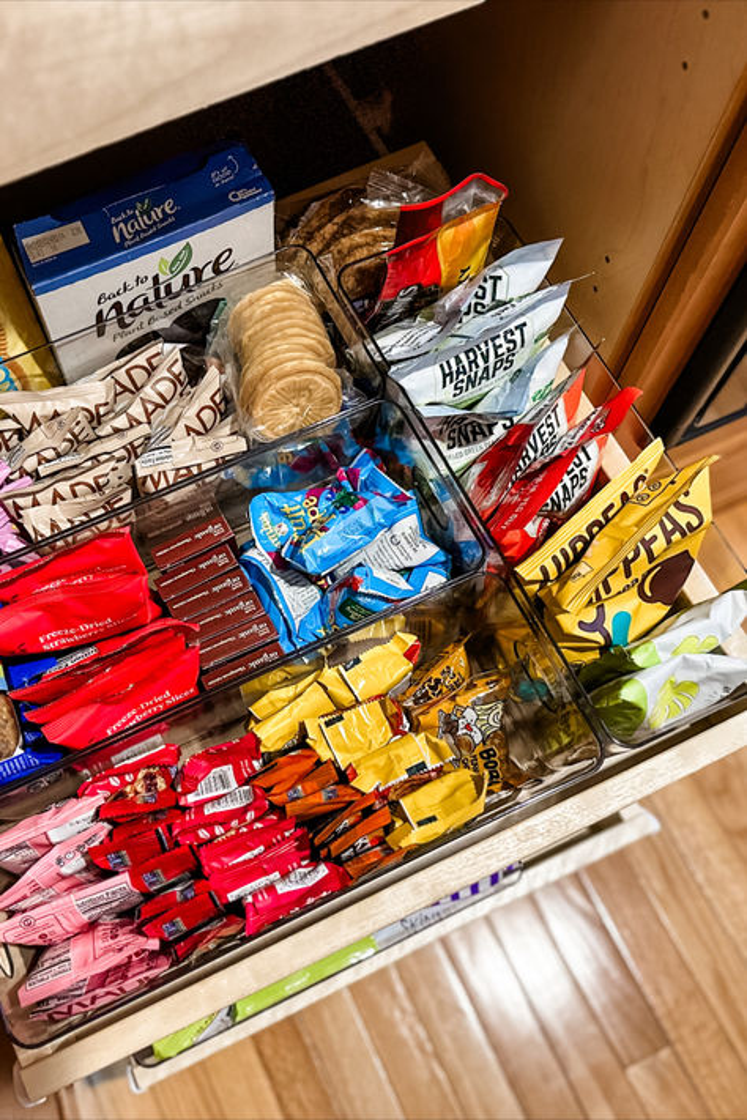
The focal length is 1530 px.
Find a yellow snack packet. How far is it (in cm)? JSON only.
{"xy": [632, 566], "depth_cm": 93.1}
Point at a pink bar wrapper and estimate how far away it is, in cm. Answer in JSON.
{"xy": [84, 960], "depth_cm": 87.8}
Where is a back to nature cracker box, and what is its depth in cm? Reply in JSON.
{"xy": [144, 251], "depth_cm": 91.4}
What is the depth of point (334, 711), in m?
0.935
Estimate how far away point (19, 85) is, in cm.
62.0
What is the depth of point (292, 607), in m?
0.933
